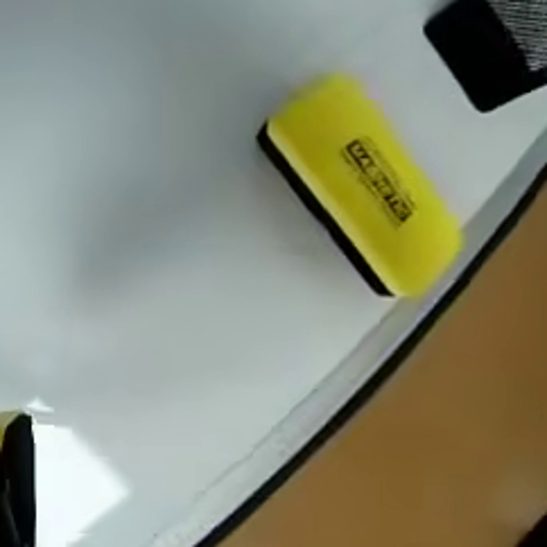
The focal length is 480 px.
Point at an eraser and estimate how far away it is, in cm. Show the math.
Location: (362, 181)
Endpoints: (292, 93), (438, 277)
Size in pixels = sqrt((438 - 292)**2 + (277 - 93)**2) = 235 px
Real size ~ 11.2 cm
Distance = focal length * real size / size in pixels = 480 * 11.2 / 235 = 22.9 cm
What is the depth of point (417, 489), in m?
1.116
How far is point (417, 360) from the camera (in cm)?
117.1
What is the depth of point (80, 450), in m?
0.178
